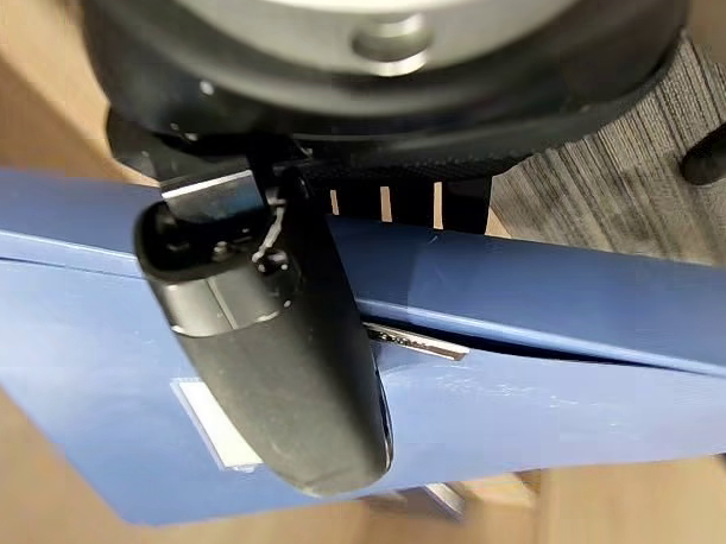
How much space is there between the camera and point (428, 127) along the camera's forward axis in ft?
0.164

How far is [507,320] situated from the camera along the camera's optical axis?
81mm

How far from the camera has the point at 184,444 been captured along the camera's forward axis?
13.7 centimetres

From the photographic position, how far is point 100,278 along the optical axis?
0.095 meters

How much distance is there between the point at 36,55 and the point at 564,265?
42.5 cm

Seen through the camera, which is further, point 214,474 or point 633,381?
point 214,474

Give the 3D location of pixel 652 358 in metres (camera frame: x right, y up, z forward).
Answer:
(0.064, -0.019, 0.078)

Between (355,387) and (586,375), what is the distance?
0.187ft

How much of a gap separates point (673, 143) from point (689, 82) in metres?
0.091

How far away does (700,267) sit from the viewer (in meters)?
0.103

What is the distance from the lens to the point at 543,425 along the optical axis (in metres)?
0.099

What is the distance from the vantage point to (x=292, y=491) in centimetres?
15.8

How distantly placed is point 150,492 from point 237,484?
42 millimetres

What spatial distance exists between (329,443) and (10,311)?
0.104 metres

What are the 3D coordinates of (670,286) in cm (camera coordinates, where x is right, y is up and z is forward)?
(8.3, -0.4, 9.6)

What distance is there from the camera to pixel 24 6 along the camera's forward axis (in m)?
0.277

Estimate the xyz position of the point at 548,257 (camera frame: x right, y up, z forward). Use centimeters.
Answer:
(5.1, 0.4, 10.0)

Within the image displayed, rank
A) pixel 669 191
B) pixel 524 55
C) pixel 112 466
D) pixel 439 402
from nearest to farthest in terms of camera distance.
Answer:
pixel 524 55, pixel 439 402, pixel 112 466, pixel 669 191

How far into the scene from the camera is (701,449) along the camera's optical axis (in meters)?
0.103

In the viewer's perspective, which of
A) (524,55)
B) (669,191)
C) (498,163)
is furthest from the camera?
(669,191)

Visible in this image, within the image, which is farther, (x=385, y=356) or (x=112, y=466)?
(x=112, y=466)

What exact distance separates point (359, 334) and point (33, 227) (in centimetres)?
9.0

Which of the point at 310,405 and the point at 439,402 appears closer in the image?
the point at 310,405
